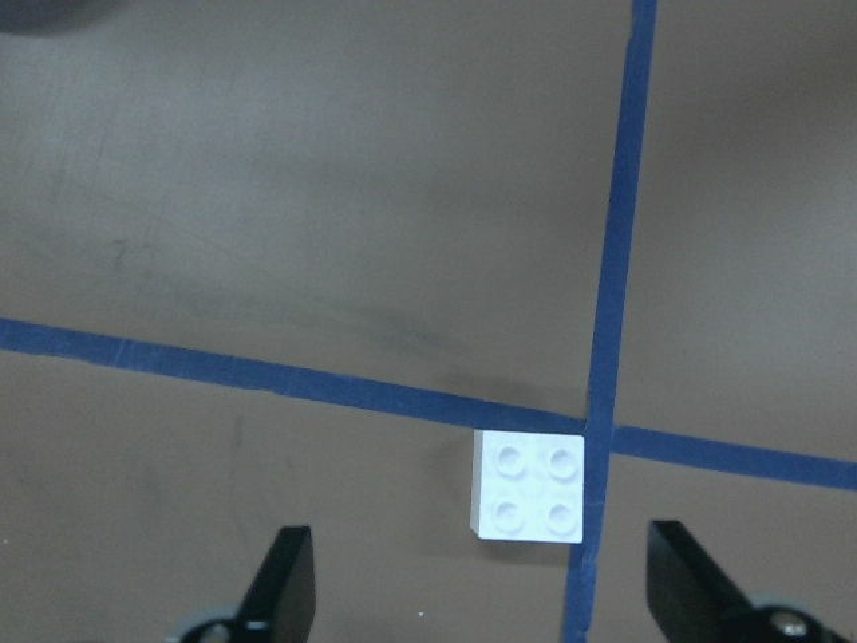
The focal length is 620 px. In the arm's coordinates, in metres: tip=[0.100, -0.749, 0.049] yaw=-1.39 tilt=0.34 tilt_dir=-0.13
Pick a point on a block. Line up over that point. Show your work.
Block: pixel (528, 474)
Going straight down, the gripper lands at: (453, 526)
Offset right in the image ≈ 0.020 m
Offset up in the image ≈ 0.017 m
Image right, in the arm's axes = (cos(yaw), sin(yaw)) = (cos(-1.39), sin(-1.39)) = (0.180, -0.984)
Image up, in the arm's axes = (-sin(yaw), cos(yaw)) = (0.984, 0.180)
Move = offset right × image right + offset up × image up = 0.020 × (0.180, -0.984) + 0.017 × (0.984, 0.180) = (0.020, -0.017) m
Goal = tip + move = (0.100, -0.749) + (0.020, -0.017) = (0.120, -0.766) m
Distance to move = √(0.020² + (-0.017)²) = 0.026 m
Already lined up (within 0.02 m)? 0.026 ≥ 0.02, so no
